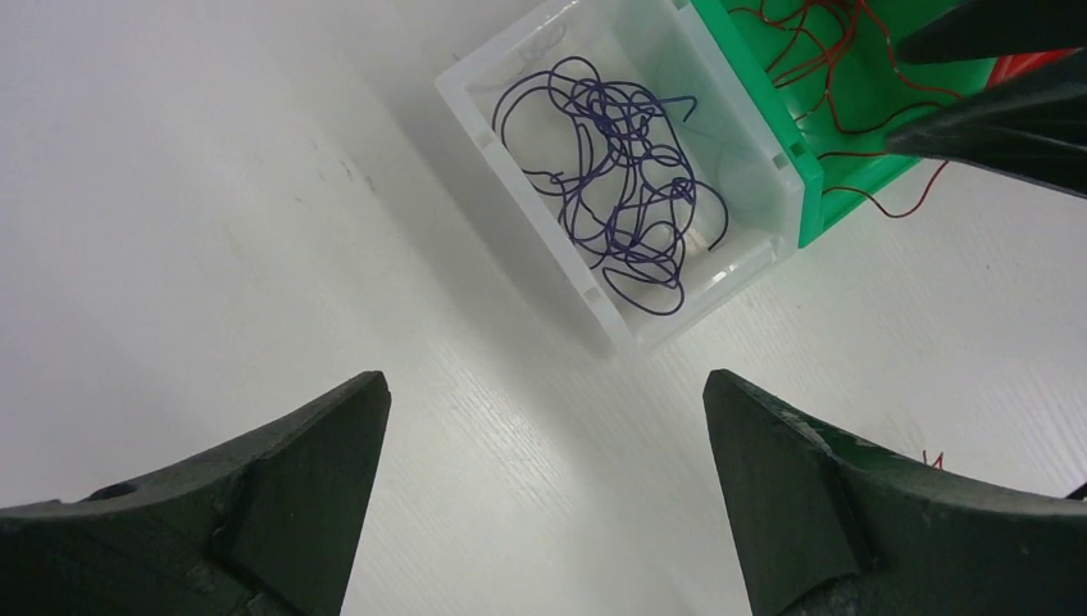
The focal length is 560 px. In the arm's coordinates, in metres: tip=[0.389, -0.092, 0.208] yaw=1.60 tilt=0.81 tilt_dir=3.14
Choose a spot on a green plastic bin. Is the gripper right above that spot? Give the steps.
Green plastic bin: pixel (873, 95)
Going straight down, the gripper lands at: (536, 317)
Gap right in the image ≈ 0.209 m
Gap up in the image ≈ 0.136 m
Image right, in the arm's axes = (cos(yaw), sin(yaw)) = (cos(1.60), sin(1.60)) = (-0.029, 1.000)
Image up, in the arm's axes = (-sin(yaw), cos(yaw)) = (-1.000, -0.029)
Move = gap right · image right + gap up · image up = 0.209 · (-0.029, 1.000) + 0.136 · (-1.000, -0.029) = (-0.142, 0.205) m
Goal = tip + move = (0.389, -0.092) + (-0.142, 0.205) = (0.247, 0.113) m
Length of the move = √((-0.142)² + 0.205²) = 0.249 m
Lined up (within 0.02 m)? 0.249 ≥ 0.02, so no
